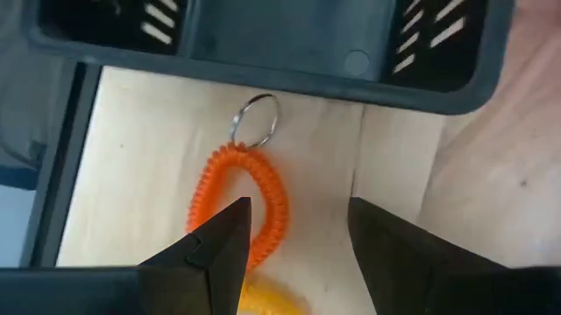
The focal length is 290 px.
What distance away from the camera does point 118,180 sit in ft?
0.422

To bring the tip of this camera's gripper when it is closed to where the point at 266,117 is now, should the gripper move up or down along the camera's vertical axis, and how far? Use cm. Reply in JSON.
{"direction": "up", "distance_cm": 3.5}

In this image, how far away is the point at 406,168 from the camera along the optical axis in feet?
0.349

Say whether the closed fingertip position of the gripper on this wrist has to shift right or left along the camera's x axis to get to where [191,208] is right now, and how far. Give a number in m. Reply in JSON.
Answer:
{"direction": "left", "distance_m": 0.047}

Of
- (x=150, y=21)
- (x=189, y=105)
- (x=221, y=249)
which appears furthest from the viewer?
(x=189, y=105)

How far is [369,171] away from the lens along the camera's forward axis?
109 mm

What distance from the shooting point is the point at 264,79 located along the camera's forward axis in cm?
6.3

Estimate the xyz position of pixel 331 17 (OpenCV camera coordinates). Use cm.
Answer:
(2.0, -5.5, 10.8)

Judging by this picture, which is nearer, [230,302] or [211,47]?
[230,302]

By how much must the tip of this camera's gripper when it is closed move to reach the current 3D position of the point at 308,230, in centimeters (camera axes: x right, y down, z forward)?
(0.1, 1.0, 0.4)

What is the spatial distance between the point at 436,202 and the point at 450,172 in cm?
1.2

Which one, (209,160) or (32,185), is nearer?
(209,160)

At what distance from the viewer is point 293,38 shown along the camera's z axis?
111 millimetres

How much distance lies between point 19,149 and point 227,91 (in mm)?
108

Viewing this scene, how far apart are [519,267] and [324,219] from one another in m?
0.069

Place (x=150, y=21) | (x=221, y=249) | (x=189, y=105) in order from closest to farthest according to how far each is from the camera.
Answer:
(x=221, y=249) < (x=150, y=21) < (x=189, y=105)

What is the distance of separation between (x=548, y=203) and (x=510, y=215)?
1.2cm

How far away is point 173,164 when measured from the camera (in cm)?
12.4

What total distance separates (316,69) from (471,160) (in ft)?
0.216

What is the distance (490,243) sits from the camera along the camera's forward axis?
10.1 cm

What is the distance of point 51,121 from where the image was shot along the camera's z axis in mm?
135

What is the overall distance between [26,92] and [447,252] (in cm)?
18.4

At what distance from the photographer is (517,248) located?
0.327ft

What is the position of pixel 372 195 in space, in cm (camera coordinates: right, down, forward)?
(3.6, 1.4, 10.9)

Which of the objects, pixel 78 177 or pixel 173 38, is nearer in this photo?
pixel 173 38

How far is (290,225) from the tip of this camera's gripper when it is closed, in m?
0.011

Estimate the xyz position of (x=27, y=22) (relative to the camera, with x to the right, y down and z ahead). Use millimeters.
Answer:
(-59, -32, 66)
